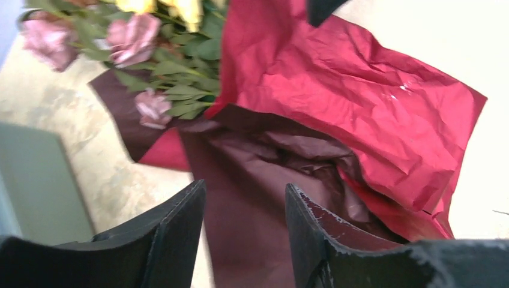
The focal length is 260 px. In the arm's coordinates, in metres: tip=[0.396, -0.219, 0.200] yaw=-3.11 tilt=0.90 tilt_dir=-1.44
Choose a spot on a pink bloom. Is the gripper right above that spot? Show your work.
Pink bloom: at (131, 35)
Going straight down, the gripper lands at: (263, 176)
Gap right in the picture ≈ -0.116 m
Gap up in the picture ≈ 0.127 m
Picture right, in the arm's axes = (cos(yaw), sin(yaw)) = (cos(-3.11), sin(-3.11)) = (-1.000, -0.032)
Picture up, in the arm's axes = (-sin(yaw), cos(yaw)) = (0.032, -1.000)
Move = gap right × picture right + gap up × picture up = -0.116 × (-1.000, -0.032) + 0.127 × (0.032, -1.000) = (0.120, -0.123) m
Goal = tip + move = (0.396, -0.219) + (0.120, -0.123) = (0.516, -0.342) m
Distance to move = √(0.120² + (-0.123)²) = 0.172 m
Lined up (within 0.02 m)? 0.172 ≥ 0.02, so no
